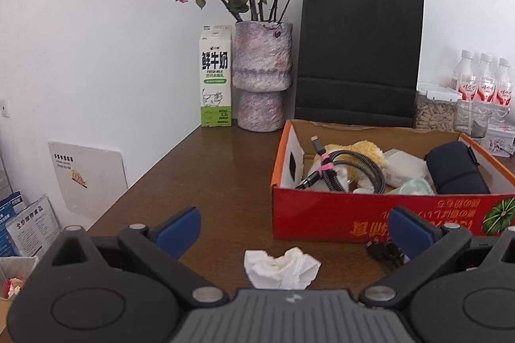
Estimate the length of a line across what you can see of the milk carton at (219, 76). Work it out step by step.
True span ≈ 7.2 cm
Edges: (199, 76), (231, 76)
Span in the image = 231 - 199 = 32 px
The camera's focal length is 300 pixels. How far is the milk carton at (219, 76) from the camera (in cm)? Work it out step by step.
Depth = focal length · true span / span in the image = 300 · 7.2 / 32 = 67.5 cm
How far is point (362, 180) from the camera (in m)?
0.399
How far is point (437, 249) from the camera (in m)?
0.077
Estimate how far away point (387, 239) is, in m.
0.313
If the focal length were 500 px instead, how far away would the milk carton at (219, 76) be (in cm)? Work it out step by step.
Depth = focal length · true span / span in the image = 500 · 7.2 / 32 = 112.5 cm
